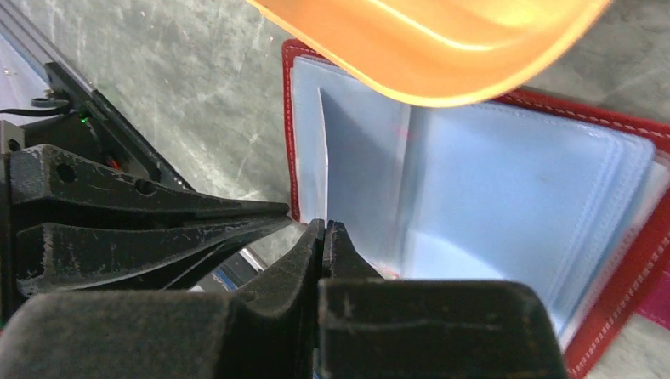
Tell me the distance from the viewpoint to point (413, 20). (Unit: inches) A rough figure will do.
5 inches

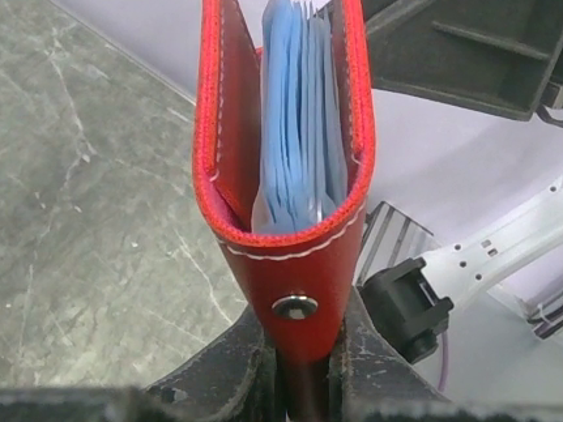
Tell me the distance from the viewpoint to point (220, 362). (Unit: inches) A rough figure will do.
4 inches

